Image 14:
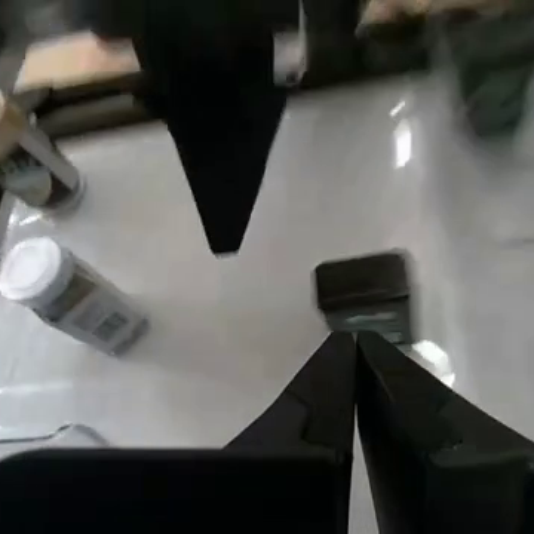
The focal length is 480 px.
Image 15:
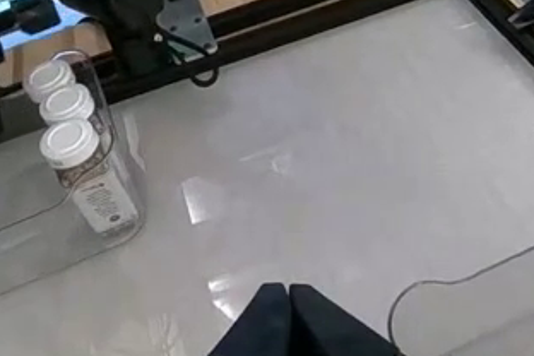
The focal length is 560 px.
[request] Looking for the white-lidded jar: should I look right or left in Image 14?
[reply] left
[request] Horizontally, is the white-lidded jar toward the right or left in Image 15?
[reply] left
